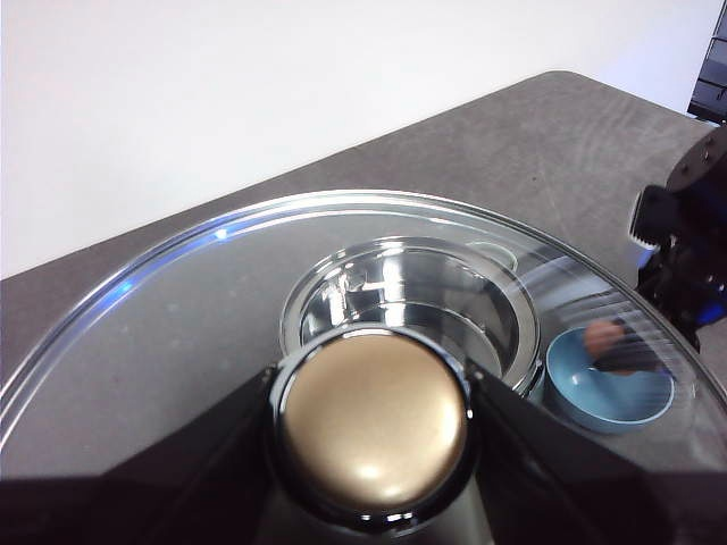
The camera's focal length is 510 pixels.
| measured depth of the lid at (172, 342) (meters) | 0.197 |
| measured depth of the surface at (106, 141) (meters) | 0.754 |
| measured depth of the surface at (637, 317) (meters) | 0.189 |
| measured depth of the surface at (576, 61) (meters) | 1.217 |
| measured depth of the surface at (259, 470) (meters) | 0.106 |
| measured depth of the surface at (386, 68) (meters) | 0.951 |
